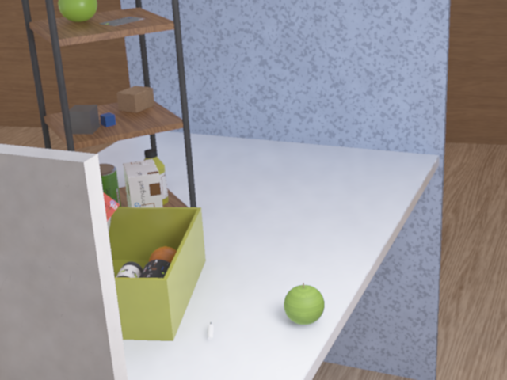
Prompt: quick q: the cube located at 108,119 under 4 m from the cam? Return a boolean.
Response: true

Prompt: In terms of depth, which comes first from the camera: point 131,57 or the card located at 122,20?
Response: card located at 122,20

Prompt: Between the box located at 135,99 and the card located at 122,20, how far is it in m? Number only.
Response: 0.19

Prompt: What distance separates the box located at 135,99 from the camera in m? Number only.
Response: 1.88

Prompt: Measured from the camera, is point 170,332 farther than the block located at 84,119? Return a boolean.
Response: false

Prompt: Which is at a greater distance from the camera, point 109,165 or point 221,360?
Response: point 109,165

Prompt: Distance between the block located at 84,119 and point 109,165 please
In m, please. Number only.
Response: 0.17

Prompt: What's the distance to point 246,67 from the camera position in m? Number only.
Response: 2.31

